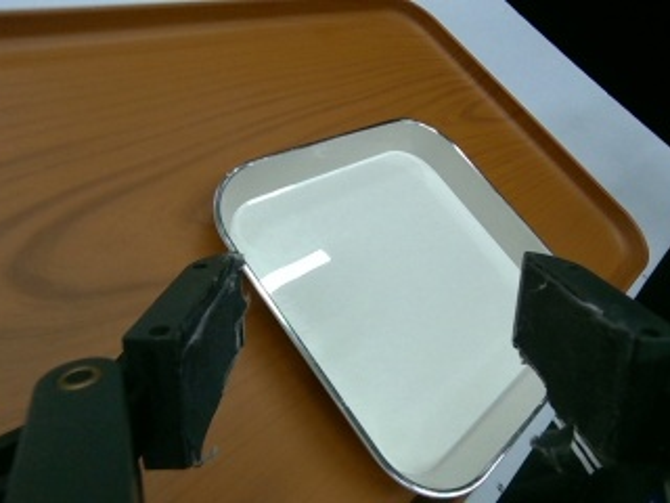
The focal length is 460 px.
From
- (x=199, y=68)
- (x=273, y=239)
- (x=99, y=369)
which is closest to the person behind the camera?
(x=99, y=369)

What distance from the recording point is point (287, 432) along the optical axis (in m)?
0.160

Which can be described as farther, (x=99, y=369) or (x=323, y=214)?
(x=323, y=214)

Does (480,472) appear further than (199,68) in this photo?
No

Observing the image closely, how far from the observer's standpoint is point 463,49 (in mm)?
340

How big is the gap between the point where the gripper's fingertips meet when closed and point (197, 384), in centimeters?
5.3

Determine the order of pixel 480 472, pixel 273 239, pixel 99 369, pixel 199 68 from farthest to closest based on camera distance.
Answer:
pixel 199 68 > pixel 273 239 > pixel 480 472 > pixel 99 369

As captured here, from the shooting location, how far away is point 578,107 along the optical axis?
392 millimetres

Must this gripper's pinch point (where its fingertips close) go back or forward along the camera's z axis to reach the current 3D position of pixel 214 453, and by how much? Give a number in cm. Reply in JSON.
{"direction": "forward", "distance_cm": 3.4}

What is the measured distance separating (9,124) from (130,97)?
2.00 inches

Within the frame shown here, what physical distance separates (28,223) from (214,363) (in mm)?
124

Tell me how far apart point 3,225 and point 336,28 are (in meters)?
0.240

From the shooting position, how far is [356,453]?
0.165m

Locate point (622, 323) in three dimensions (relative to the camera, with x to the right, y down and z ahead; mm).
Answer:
(45, 11, 70)

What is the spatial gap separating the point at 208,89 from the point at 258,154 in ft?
0.152

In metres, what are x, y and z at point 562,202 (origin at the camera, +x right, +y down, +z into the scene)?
(0.153, -0.033, 0.302)

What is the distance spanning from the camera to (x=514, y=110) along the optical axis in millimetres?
327

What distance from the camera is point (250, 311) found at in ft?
0.588

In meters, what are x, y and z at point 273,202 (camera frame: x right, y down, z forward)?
(-0.028, -0.023, 0.211)

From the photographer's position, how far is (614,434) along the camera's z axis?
0.069 meters

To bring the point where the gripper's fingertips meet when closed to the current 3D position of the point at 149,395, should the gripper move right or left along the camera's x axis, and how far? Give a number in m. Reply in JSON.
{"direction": "left", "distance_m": 0.040}

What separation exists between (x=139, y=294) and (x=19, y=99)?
102mm

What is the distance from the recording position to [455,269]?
0.235m

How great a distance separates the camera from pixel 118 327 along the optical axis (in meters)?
0.157

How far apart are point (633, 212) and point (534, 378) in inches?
7.71

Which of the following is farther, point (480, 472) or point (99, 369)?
point (480, 472)

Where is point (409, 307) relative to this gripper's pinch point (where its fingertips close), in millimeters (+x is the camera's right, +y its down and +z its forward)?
(23, 18, 97)
